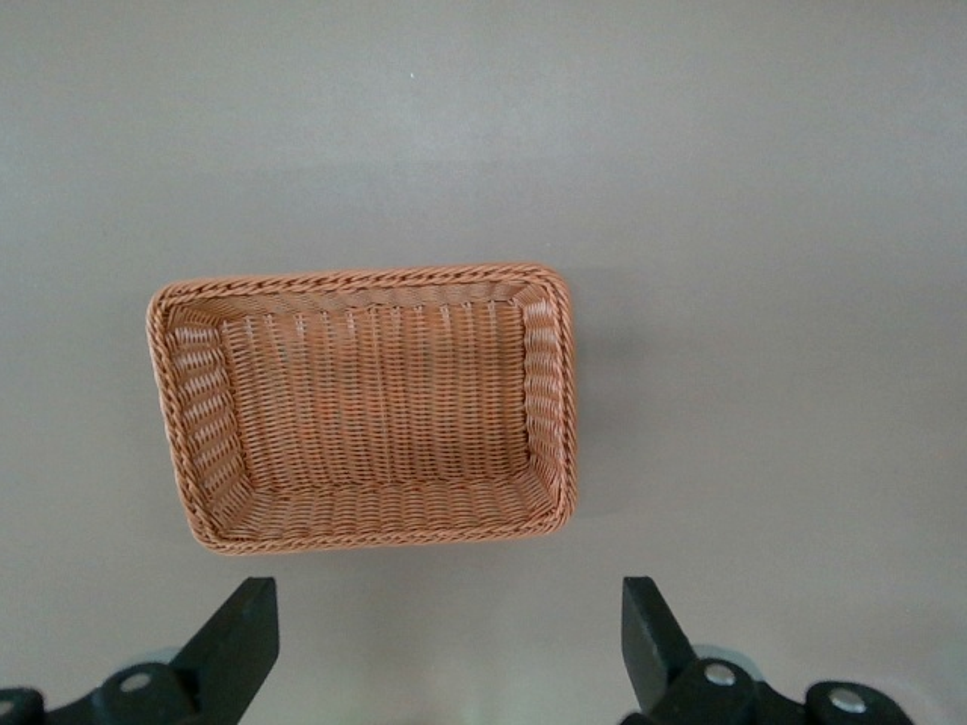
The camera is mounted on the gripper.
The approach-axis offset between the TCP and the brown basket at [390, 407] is thirty-nine centimetres.
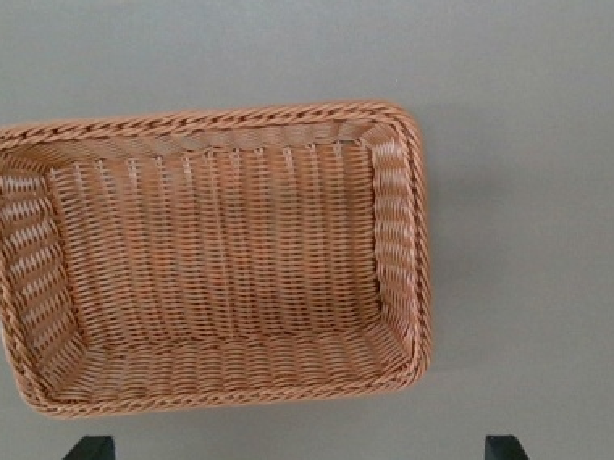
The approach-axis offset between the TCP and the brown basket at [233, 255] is thirty-nine centimetres.
